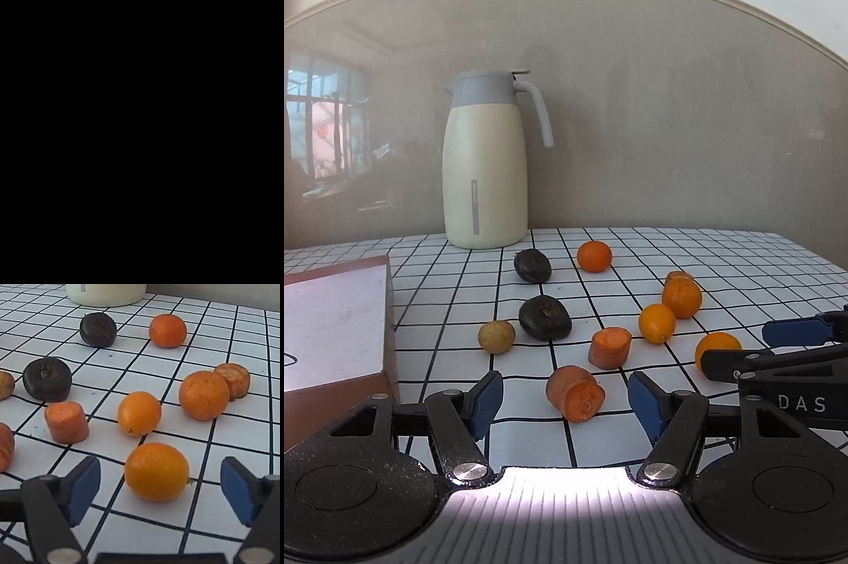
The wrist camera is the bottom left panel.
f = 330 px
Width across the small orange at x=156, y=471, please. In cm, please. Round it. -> 4 cm
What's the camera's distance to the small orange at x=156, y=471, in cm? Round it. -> 18 cm
